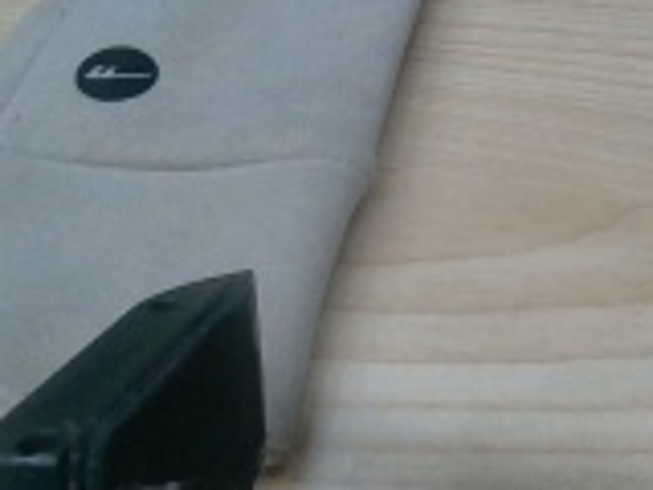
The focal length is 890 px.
Input: Pick the farther one: the surface at [108, 479] or the surface at [495, 95]. Tell me briefly.
Output: The farther one is the surface at [495, 95].
Input: How far is it from the surface at [389, 463] over to the surface at [495, 95]? Tell me briefly.
Output: It comes to 8.9 centimetres.
Input: Estimate the distance from the camera to the surface at [430, 438]. Tell me briefly.
Output: 13.4 centimetres, roughly.
Input: Say which is nearer to the lens: the surface at [381, 46] or the surface at [381, 373]. Tell me briefly.
Output: Going with the surface at [381, 373].
Input: Next, the distance between the surface at [381, 46] and the surface at [108, 479]. Tell me briefly.
Output: About 13.0 centimetres.
Input: In three-dimensional space, how far apart are the surface at [430, 438] and the surface at [487, 300]? Tell me briefly.
Output: 2.8 centimetres
